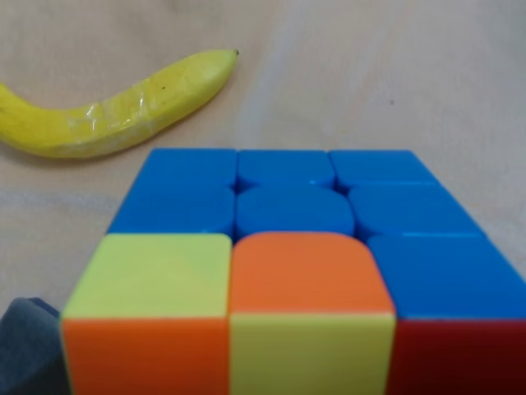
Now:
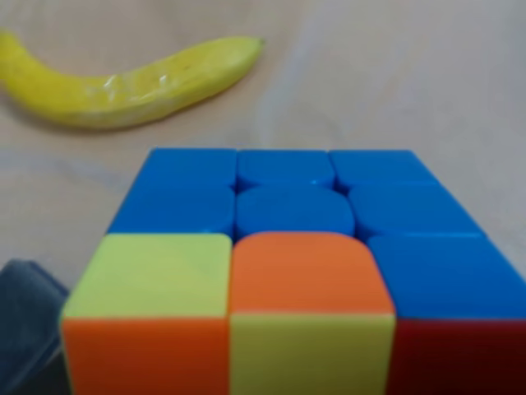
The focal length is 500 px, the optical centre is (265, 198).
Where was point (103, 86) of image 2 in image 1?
[85, 116]
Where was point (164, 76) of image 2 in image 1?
[143, 99]
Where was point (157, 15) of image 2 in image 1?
[131, 39]
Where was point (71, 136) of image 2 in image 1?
[61, 168]
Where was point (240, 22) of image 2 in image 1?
[213, 36]
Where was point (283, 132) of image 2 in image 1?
[268, 139]
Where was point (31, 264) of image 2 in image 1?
[35, 301]
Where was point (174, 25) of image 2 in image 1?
[149, 47]
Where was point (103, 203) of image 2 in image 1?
[99, 231]
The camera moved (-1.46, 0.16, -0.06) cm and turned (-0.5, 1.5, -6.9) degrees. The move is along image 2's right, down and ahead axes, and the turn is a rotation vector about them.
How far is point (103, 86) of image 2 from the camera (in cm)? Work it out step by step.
In image 1: (85, 116)
Lens distortion: small
Corrected for the turn = (85, 116) rotated by (0.5, -1.5, 6.9) degrees = (81, 89)
Parallax in x = 81 - 103 = -22 px
Pixels from centre = 81 - 265 = -184 px
Depth = (focal length * move right - pixels from centre * move ahead) / parallax = (500 * (-1.46) - (-184) * (-0.06)) / (-22) = (-730 - 11.04) / (-22) = -741.04 / (-22) = 33.7 cm
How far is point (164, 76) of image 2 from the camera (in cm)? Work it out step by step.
In image 1: (143, 99)
Lens distortion: small
Corrected for the turn = (143, 99) rotated by (0.5, -1.5, 6.9) degrees = (142, 79)
Parallax in x = 142 - 164 = -22 px
Pixels from centre = 142 - 265 = -123 px
Depth = (focal length * move right - pixels from centre * move ahead) / parallax = (500 * (-1.46) - (-123) * (-0.06)) / (-22) = (-730 - 7.38) / (-22) = -737.38 / (-22) = 33.5 cm
